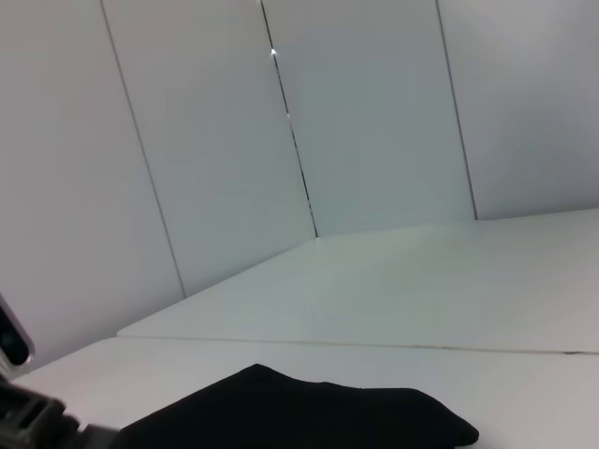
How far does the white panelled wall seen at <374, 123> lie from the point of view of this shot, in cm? Roughly 118.7cm
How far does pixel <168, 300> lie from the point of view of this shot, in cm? Roughly 108.4cm
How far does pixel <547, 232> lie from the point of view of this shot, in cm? Roughly 90.1cm
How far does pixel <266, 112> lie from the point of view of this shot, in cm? Roughly 127.4cm
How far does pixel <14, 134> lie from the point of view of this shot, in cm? Roughly 89.5cm
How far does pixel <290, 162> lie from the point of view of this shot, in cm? Roughly 132.3cm
